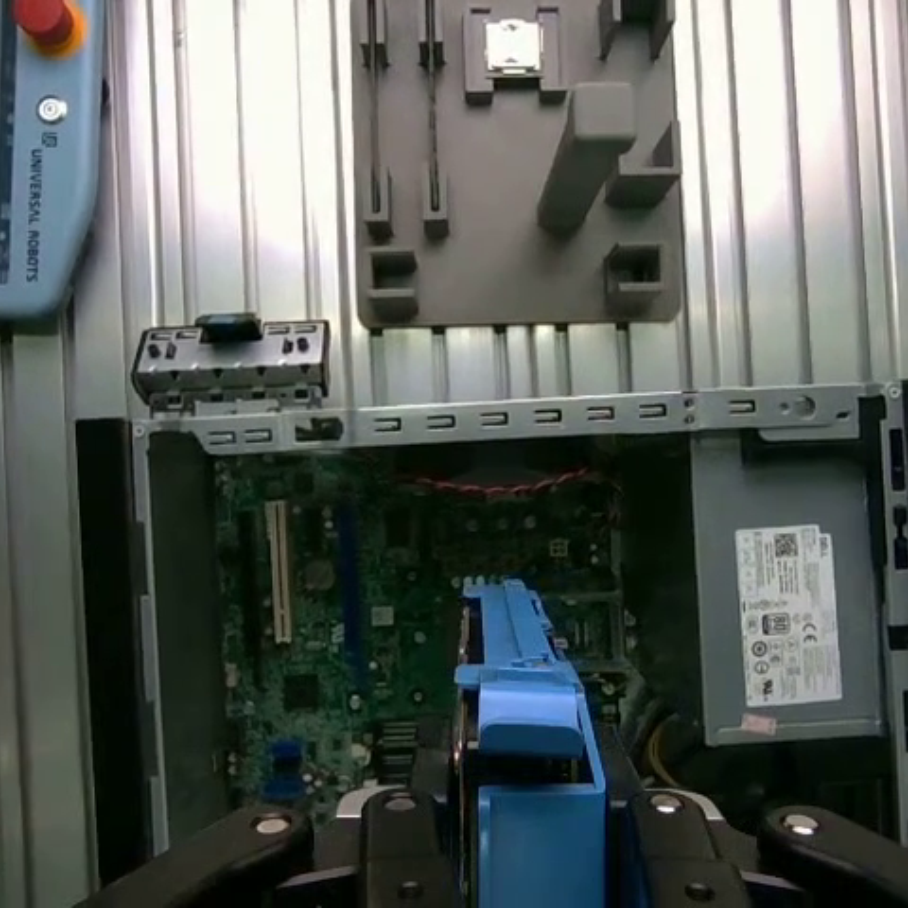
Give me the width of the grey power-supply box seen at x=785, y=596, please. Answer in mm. 78
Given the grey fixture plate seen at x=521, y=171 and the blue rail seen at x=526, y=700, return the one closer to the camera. blue rail
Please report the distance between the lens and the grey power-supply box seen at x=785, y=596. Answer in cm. 32.5
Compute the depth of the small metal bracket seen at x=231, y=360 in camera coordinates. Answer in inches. 13.6
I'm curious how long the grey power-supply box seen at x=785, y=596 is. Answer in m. 0.121
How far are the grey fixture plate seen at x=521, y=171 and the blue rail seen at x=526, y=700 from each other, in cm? 41.7
